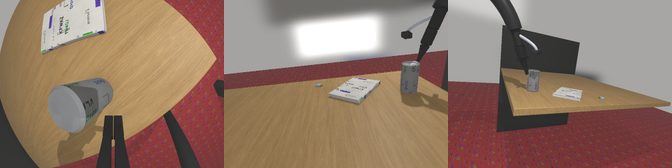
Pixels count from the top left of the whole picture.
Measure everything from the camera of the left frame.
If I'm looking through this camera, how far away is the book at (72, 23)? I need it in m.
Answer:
The depth at the book at (72, 23) is 0.209 m.
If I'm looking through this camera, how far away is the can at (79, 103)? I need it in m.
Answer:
The depth at the can at (79, 103) is 0.103 m.
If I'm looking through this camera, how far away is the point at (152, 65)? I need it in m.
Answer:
The depth at the point at (152, 65) is 0.187 m.
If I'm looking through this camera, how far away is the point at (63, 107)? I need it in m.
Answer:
The depth at the point at (63, 107) is 0.109 m.
